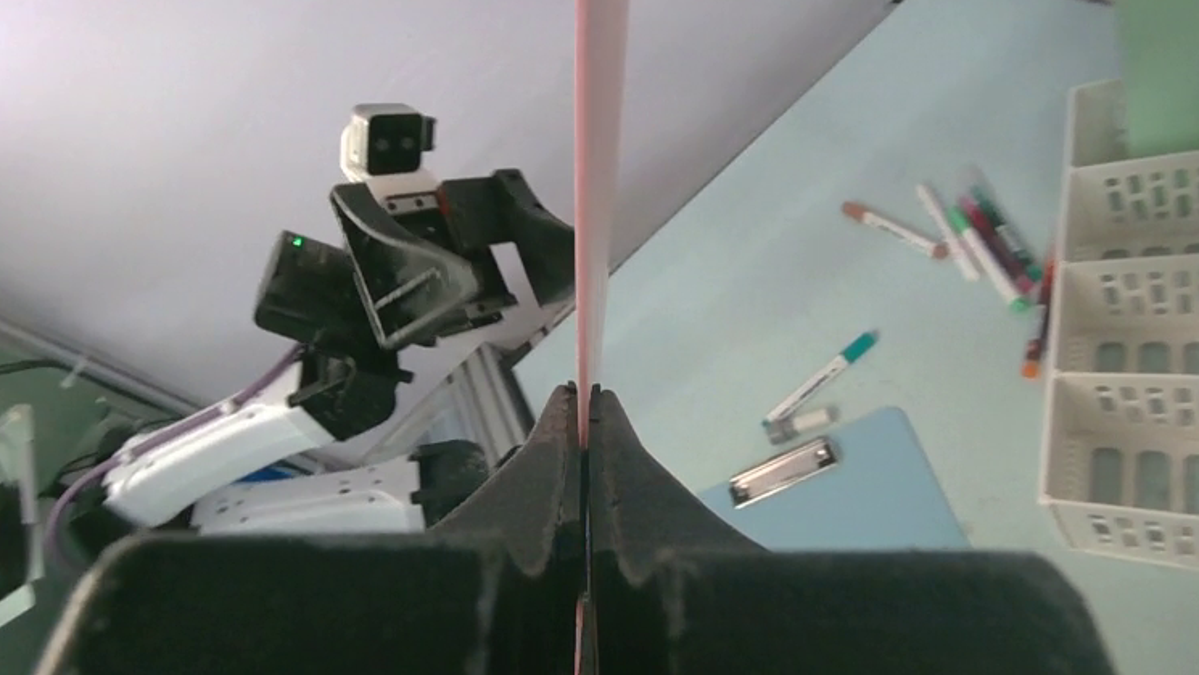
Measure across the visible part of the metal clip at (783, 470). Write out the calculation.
Physical size ≈ 9.7 cm
Opposite edges: (731, 495), (833, 447)
Size in the image = √((833 − 731)² + (495 − 447)²) = 113 px
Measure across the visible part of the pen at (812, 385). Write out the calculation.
Physical size ≈ 12.4 cm
Opposite edges: (764, 426), (873, 335)
Size in the image = √((873 − 764)² + (426 − 335)²) = 142 px
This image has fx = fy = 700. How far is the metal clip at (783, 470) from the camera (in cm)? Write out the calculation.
Depth = focal length × physical size ÷ size in the image = 700 × 9.7 ÷ 113 = 60.1 cm
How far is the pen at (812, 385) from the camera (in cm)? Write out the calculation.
Depth = focal length × physical size ÷ size in the image = 700 × 12.4 ÷ 142 = 61.1 cm
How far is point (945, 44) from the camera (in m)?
0.742
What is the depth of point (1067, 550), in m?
0.445
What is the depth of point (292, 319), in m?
0.475
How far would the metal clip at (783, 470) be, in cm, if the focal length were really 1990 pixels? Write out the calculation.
Depth = focal length × physical size ÷ size in the image = 1990 × 9.7 ÷ 113 = 170.8 cm
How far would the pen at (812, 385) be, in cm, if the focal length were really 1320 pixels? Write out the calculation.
Depth = focal length × physical size ÷ size in the image = 1320 × 12.4 ÷ 142 = 115.3 cm
